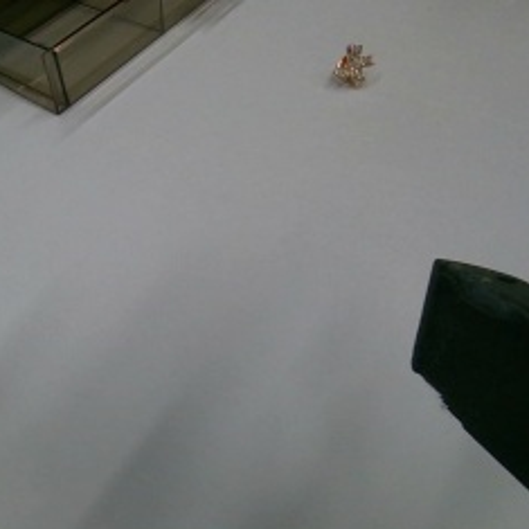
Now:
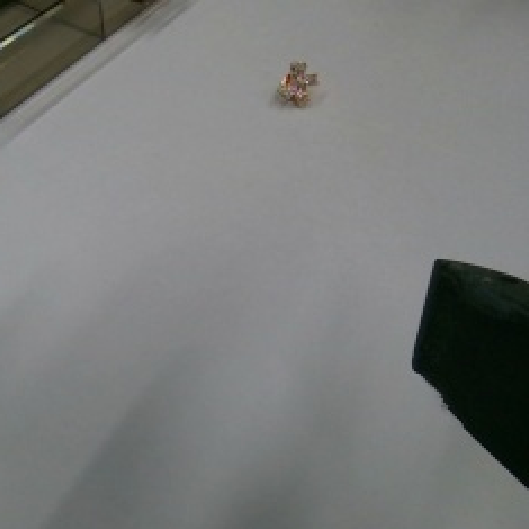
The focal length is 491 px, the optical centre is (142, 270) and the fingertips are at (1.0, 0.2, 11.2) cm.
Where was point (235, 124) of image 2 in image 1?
[292, 105]
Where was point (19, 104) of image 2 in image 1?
[87, 93]
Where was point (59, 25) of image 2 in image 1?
[120, 23]
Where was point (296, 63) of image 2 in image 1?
[352, 46]
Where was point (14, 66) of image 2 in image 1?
[81, 59]
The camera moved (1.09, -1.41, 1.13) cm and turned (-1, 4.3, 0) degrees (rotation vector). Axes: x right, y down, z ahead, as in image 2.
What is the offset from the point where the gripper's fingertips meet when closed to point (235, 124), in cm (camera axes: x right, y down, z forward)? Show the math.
In image 1: (292, 105)
Lens distortion: small
With the camera's turn undone = (292, 105) rotated by (1, -4.3, 0) degrees = (253, 99)
Disparity in y = 99 − 124 = -25 px
Pixels from centre = 99 − 270 = -171 px
Depth = (focal length × move down − pixels from centre × move ahead) ÷ disparity = (491 × (-1.41) − (-171) × 1.13) ÷ (-25) = (-692.31 − (-193.23)) ÷ (-25) = -499.08 ÷ (-25) = 20.0 cm
Right of the camera = (x − centre x) × depth ÷ focal length = (235 − 142) × 20.0 ÷ 491 = 3.8 cm
Down from the camera = (y − centre y) × depth ÷ focal length = (124 − 270) × 20.0 ÷ 491 = -5.9 cm
Offset = (right, down, depth) − fingertips = (3.8, -5.9, 20.0) − (1.0, 0.2, 11.2) = (2.8, -6.1, 8.8) cm
Between the fingers? no
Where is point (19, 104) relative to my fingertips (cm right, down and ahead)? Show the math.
In image 1: (87, 93)
Lens distortion: small
With the camera's turn undone = (87, 93) rotated by (1, -4.3, 0) degrees = (49, 81)
Disparity in x = 49 − 19 = 30 px
Pixels from centre = 49 − 142 = -93 px
Depth = (focal length × move right − pixels from centre × move ahead) ÷ disparity = (491 × 1.09 − (-93) × 1.13) ÷ 30 = (535.19 − (-105.09)) ÷ 30 = 640.28 ÷ 30 = 21.3 cm
Right of the camera = (x − centre x) × depth ÷ focal length = (19 − 142) × 21.3 ÷ 491 = -5.3 cm
Down from the camera = (y − centre y) × depth ÷ focal length = (104 − 270) × 21.3 ÷ 491 = -7.2 cm
Offset = (right, down, depth) − fingertips = (-5.3, -7.2, 21.3) − (1.0, 0.2, 11.2) = (-6.3, -7.4, 10.1) cm
Between the fingers? no
